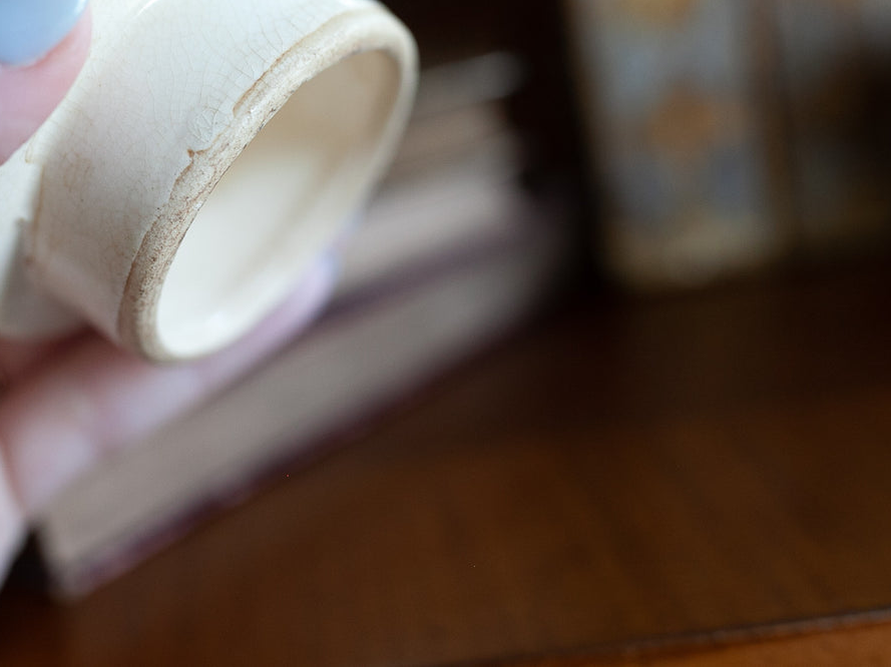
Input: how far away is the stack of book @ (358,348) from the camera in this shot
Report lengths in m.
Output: I'd say 0.26 m.
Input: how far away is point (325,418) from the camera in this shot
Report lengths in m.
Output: I'd say 0.26 m.
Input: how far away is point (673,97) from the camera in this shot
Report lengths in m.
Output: I'd say 0.29 m.
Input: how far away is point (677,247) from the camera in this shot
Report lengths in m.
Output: I'd say 0.30 m.
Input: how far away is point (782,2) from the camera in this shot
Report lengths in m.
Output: I'd say 0.29 m.
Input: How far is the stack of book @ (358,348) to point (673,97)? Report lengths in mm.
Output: It comes to 90 mm.
